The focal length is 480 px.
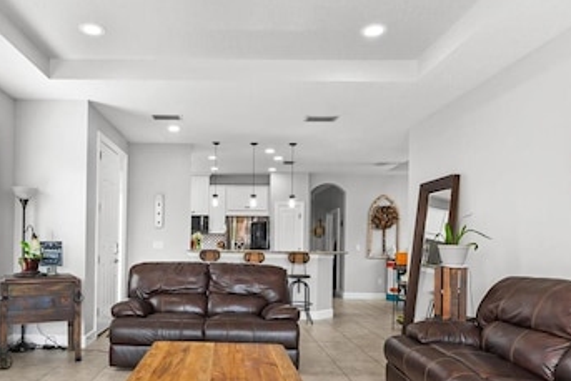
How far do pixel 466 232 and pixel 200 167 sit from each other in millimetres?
6358

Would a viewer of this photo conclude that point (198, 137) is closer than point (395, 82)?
No

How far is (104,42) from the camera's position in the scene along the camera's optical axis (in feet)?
13.9

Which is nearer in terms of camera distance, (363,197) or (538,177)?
(538,177)

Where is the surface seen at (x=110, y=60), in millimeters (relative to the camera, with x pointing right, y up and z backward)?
(-1722, 1250, -4616)

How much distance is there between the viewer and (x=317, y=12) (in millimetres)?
3828

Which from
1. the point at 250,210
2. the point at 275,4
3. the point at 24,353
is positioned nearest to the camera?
the point at 275,4

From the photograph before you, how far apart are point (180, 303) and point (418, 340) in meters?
2.33

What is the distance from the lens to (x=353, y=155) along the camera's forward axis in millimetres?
8804

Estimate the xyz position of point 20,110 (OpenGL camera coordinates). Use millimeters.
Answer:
(-2967, 888, -5098)

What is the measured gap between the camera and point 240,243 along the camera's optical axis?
10.8m

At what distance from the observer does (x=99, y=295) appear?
5771 mm

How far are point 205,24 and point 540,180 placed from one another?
292 cm

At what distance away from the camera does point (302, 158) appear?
30.0ft

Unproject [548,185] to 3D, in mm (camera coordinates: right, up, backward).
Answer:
(1963, 8, -3953)

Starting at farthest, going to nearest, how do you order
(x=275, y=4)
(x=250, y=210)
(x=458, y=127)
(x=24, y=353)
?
(x=250, y=210) → (x=458, y=127) → (x=24, y=353) → (x=275, y=4)

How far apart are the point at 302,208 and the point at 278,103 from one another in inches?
210

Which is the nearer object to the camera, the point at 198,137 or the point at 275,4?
the point at 275,4

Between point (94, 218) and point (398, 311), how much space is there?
584 centimetres

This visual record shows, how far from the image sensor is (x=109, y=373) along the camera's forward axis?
13.3 feet

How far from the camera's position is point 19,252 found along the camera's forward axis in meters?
4.84

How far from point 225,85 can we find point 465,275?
2.85 m

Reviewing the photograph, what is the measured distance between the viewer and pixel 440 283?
14.6 ft
